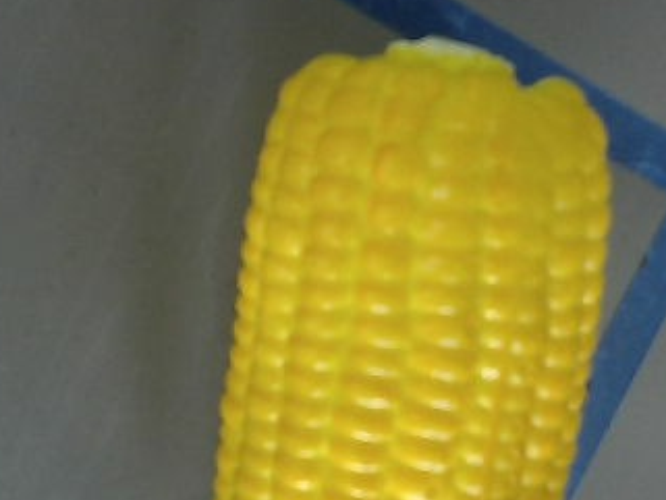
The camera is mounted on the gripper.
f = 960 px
Which sits in front relative to the camera, the spot at <550, 428> or the spot at <160, 447>?
spot at <550, 428>
What depth would a depth sensor at the camera report for the spot at <389, 98>? Answer in centimeters. Round it. Just the number.
12
Between the spot at <322, 113> and the spot at <160, 447>, how far is it? Answer in centimeters. Round it. Just the number.
7
Next, the distance between the spot at <389, 98> and the spot at <79, 413>. Answer in centimeters. Round it. Just the number.
8
The spot at <322, 113> and the spot at <79, 413>: which one is nearer to the camera?
spot at <322, 113>
